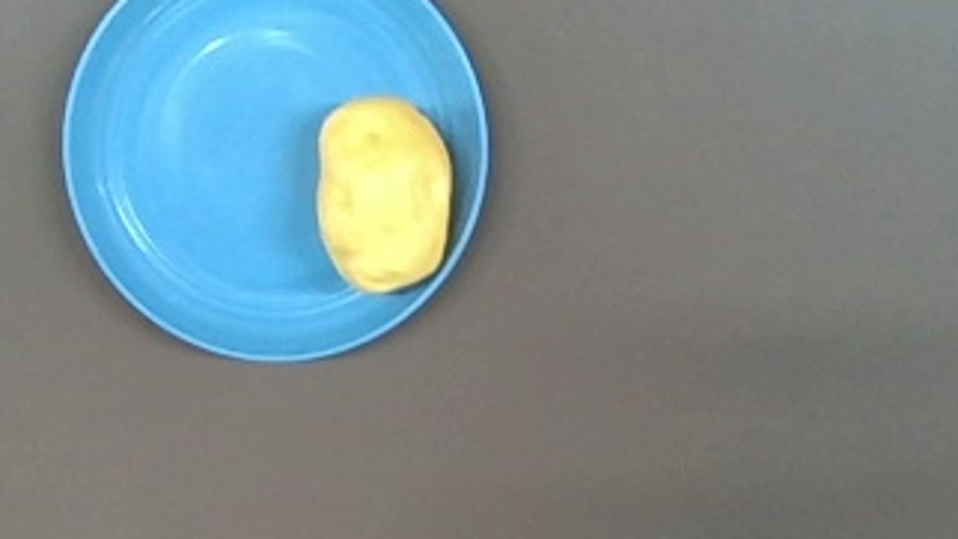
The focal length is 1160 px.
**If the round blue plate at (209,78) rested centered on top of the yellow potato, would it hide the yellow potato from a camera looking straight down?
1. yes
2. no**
1.

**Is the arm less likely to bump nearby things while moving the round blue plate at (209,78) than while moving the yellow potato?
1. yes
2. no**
2.

